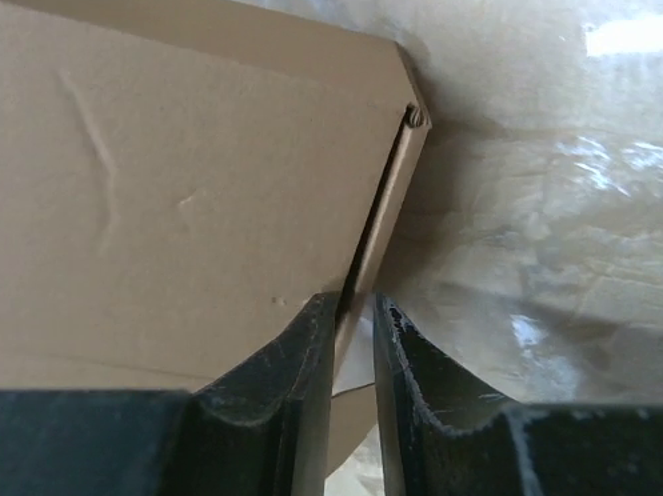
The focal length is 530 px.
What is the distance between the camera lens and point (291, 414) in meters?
0.07

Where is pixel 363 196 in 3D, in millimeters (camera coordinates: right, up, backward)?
(8, 13, -131)

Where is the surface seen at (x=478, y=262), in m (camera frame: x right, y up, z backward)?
(0.044, -0.004, -0.155)

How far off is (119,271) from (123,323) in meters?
0.02

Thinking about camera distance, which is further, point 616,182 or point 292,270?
point 292,270

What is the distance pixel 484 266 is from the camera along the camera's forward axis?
15.4 centimetres

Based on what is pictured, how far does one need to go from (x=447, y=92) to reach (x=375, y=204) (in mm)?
45

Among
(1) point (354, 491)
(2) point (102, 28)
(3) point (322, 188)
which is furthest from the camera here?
(1) point (354, 491)

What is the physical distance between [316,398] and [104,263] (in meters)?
0.08

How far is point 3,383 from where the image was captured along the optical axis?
0.16 metres

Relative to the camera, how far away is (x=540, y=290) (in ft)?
0.46

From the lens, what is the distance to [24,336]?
0.490 feet

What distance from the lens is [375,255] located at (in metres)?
0.14

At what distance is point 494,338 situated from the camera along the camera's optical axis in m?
0.16

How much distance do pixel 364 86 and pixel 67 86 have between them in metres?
0.07

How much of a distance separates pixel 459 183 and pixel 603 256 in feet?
0.16

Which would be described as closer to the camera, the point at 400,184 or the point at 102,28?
the point at 102,28

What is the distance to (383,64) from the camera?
0.14 meters

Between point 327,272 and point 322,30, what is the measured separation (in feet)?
0.24

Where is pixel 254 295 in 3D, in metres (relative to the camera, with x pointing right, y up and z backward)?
(-0.021, -0.013, -0.146)

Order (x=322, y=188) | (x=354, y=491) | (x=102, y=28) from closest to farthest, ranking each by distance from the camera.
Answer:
(x=102, y=28)
(x=322, y=188)
(x=354, y=491)

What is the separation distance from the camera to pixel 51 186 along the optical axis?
0.416 feet

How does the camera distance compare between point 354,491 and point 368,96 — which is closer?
point 368,96
